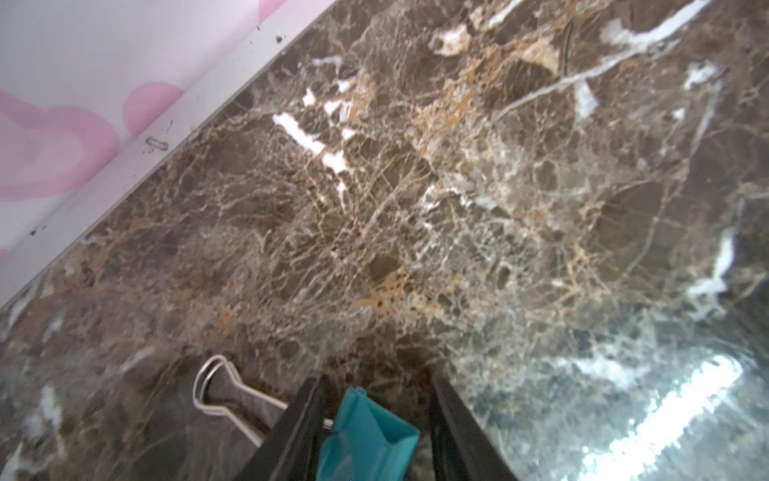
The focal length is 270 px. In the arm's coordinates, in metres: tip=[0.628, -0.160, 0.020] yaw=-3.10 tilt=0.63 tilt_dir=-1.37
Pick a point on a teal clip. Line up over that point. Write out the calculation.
Teal clip: pixel (367, 432)
Where the gripper would land: (376, 392)
Error right in the picture: about -0.001 m
Error up in the picture: about -0.008 m
Picture right, in the arm's axes = (cos(yaw), sin(yaw)) = (cos(-3.10), sin(-3.10)) = (-0.999, -0.042)
Picture up, in the arm's axes = (-sin(yaw), cos(yaw)) = (0.042, -0.999)
Move = error right * picture right + error up * picture up = -0.001 * (-0.999, -0.042) + (-0.008) * (0.042, -0.999) = (0.001, 0.008) m
Target = tip + move = (0.628, -0.160) + (0.001, 0.008) = (0.629, -0.152) m
Distance to move = sqrt(0.001^2 + 0.008^2) = 0.008 m
Already lined up (within 0.02 m)? 0.008 < 0.02, so yes
